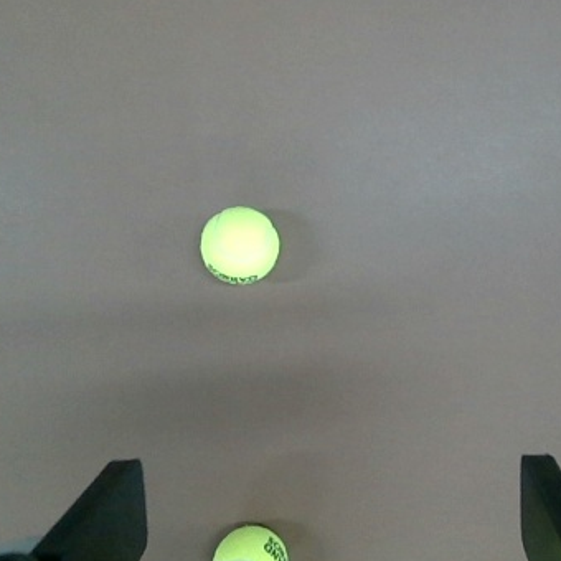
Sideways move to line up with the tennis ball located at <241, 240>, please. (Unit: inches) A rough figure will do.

4 inches to the left

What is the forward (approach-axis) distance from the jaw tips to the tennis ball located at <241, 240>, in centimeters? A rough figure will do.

38 centimeters

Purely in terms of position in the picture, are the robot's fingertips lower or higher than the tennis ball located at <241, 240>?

lower

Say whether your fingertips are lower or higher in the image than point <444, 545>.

higher

